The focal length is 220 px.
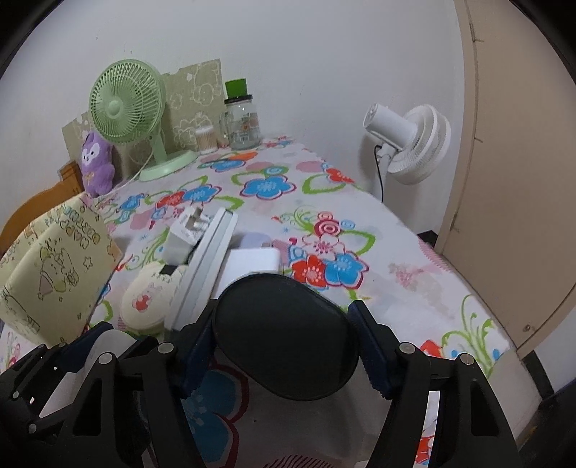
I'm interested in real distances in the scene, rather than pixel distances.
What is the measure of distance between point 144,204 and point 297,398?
0.393 meters

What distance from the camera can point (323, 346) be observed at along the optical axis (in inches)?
3.62

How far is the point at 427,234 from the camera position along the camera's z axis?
1143mm

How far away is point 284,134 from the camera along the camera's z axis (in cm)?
61.9

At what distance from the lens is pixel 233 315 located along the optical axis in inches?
3.90

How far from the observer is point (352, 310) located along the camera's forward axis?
0.350 feet

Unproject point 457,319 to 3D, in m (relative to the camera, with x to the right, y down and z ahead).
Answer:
(0.130, 0.055, 0.123)

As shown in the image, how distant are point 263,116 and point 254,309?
66.3cm

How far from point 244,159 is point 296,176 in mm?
169

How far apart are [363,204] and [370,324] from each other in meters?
0.194

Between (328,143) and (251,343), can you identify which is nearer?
(251,343)

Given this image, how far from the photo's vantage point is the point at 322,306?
0.103 m

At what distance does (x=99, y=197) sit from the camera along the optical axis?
0.471 m

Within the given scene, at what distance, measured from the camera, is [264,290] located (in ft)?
0.351

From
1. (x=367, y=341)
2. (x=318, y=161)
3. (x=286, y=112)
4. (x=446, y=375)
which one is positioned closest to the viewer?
(x=446, y=375)

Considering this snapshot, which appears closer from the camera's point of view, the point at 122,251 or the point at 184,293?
the point at 184,293

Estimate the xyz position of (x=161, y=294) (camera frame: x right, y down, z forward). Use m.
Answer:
(-0.106, 0.041, 0.166)
